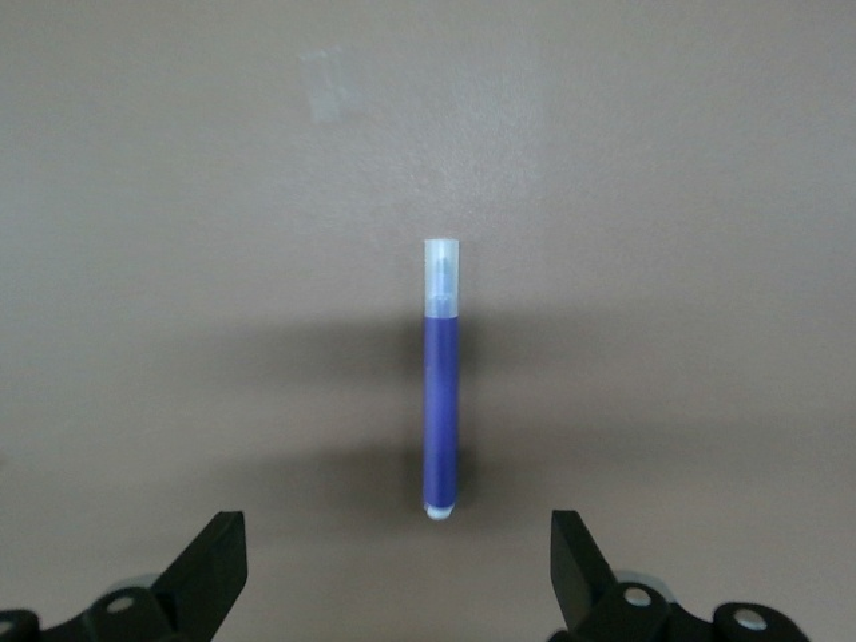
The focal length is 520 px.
Q1. The purple pen at (442, 397) is on the left or the right of the end effector?
A) left
B) right
A1. B) right

Q2. How far is the purple pen at (442, 397) in front of your fingers, counting only the direction they point?
A) 8.0 centimeters
B) 28.6 centimeters
C) 15.1 centimeters
A2. A) 8.0 centimeters

Q3. Up-down offset from the TCP line to the purple pen at (442, 397), per the wrist camera?
A) down: 2.2 centimeters
B) up: 2.2 centimeters
A3. B) up: 2.2 centimeters

